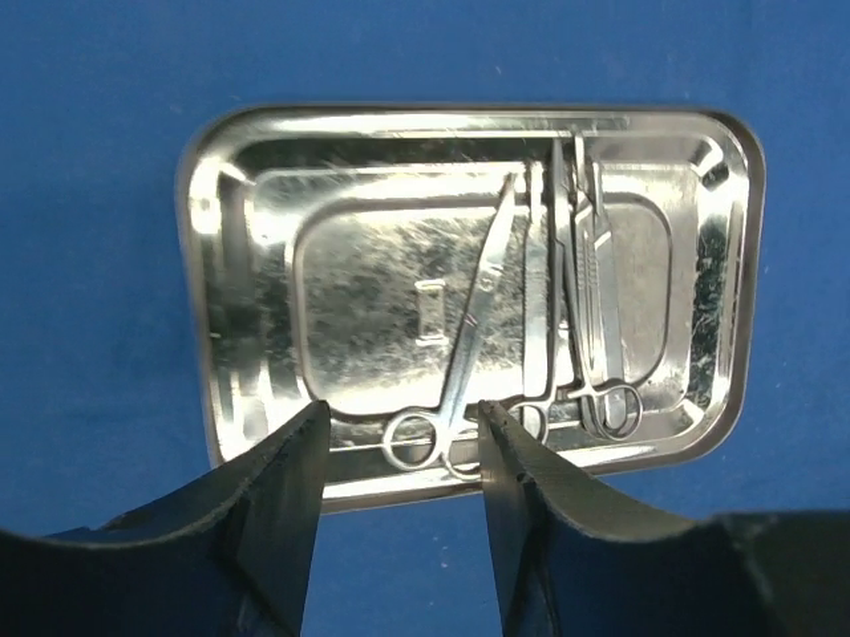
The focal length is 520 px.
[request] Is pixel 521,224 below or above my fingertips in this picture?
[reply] Pixel 521,224 appears above the fingertips in the picture.
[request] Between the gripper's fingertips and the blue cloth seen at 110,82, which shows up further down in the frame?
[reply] The gripper's fingertips are further down in the frame.
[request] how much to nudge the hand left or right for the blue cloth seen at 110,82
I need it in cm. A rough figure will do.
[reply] Roughly 11 cm left.
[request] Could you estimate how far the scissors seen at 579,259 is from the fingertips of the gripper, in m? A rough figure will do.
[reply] About 0.12 m from the scissors seen at 579,259.
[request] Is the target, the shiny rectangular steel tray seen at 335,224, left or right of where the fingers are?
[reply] I'd say left.
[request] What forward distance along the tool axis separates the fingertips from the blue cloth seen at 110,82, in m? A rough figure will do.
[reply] 0.11 m ahead.
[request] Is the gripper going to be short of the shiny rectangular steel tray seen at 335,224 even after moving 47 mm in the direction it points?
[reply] yes
